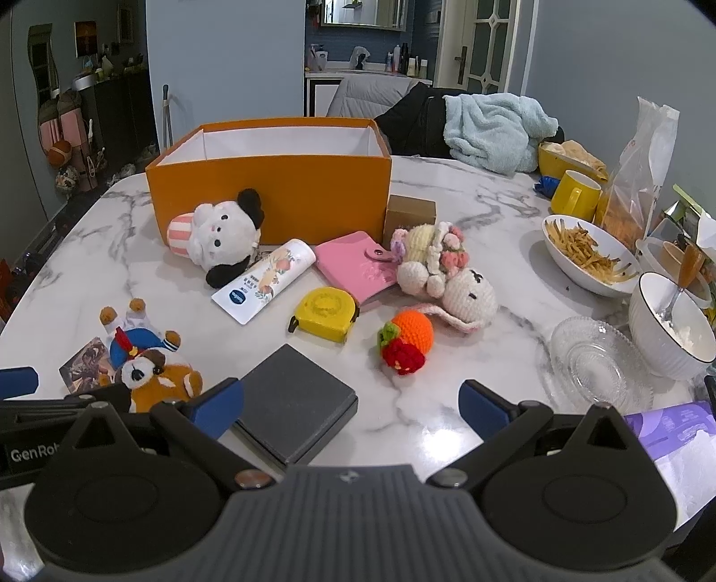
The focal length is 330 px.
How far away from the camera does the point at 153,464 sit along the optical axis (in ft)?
0.177

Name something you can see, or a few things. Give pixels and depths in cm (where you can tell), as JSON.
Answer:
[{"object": "blue blanket", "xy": [492, 130], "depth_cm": 66.0}, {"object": "dark grey box", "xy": [291, 399], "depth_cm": 22.4}, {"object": "glass dish", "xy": [595, 363]}, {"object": "yellow mug", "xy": [575, 195], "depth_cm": 47.1}, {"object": "small tan box", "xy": [410, 215], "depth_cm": 37.6}, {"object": "open orange box", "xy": [269, 202], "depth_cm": 36.7}]

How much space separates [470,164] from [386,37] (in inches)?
78.15

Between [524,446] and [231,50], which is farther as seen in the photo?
[231,50]

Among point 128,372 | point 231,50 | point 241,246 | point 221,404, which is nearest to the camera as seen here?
point 221,404

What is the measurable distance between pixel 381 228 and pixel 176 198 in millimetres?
255

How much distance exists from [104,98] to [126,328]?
3128 mm

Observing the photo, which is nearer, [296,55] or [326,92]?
[296,55]

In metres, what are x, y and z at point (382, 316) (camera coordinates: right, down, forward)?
(0.030, 0.014, 0.332)

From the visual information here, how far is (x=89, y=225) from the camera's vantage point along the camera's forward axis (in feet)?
1.484

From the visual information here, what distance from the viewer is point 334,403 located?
0.223 meters

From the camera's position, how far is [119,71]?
2.165 metres

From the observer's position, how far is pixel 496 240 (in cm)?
45.8

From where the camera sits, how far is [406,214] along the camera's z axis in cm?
37.7

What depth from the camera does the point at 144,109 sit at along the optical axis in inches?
99.55

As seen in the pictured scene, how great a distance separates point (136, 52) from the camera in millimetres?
2233

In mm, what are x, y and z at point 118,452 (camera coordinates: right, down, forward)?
(-51, 33, 55)

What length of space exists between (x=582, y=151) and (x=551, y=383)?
0.742 meters
